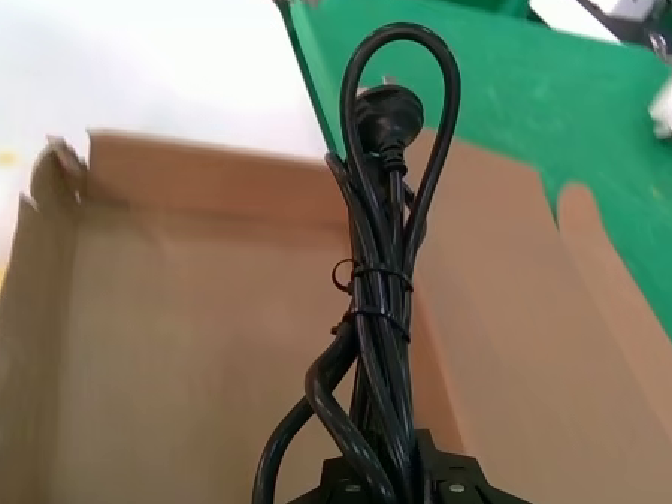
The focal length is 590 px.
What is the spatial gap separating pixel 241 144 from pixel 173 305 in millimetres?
151

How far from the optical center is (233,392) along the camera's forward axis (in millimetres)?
302

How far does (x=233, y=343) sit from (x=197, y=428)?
5.1cm

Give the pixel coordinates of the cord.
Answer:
[381, 319]

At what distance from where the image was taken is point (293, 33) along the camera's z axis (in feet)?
1.82

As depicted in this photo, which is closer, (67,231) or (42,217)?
(42,217)

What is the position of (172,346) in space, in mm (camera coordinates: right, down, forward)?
(-84, 49, 307)

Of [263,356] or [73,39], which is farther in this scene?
[73,39]

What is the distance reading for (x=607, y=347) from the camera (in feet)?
1.25

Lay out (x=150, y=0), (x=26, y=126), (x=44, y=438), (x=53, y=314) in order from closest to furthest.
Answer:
(x=44, y=438) < (x=53, y=314) < (x=26, y=126) < (x=150, y=0)

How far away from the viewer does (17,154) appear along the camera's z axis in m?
0.36

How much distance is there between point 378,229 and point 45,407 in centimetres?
19.1

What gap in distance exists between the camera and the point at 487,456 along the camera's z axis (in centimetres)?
27.4

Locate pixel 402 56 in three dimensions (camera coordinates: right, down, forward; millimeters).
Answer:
(64, -188, 558)

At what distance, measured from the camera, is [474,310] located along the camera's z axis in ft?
1.12

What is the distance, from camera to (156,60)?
0.46 metres

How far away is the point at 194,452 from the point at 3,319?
0.10 meters

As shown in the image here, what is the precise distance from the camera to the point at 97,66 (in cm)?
43.0
